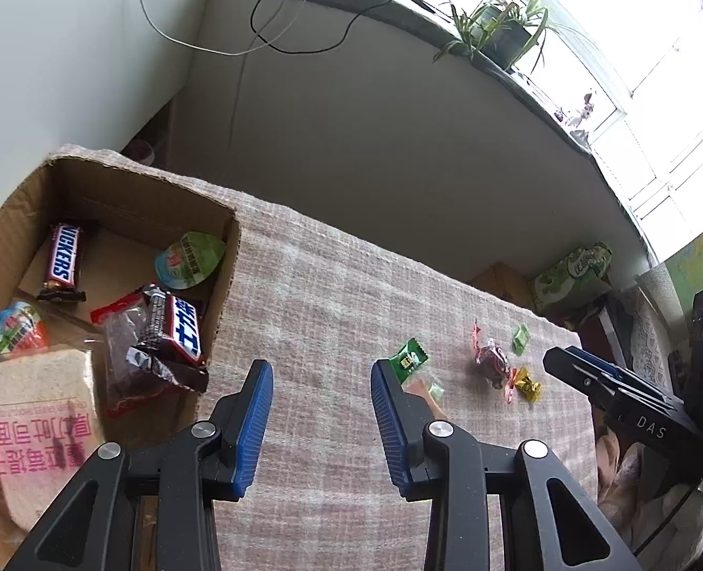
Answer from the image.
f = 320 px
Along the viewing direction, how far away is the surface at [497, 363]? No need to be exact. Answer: Approx. 301 mm.
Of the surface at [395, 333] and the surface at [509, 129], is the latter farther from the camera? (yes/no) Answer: Yes.
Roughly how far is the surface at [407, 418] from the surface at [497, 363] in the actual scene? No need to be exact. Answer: Approx. 259 mm.
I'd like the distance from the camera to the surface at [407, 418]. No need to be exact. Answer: Approx. 85 mm.
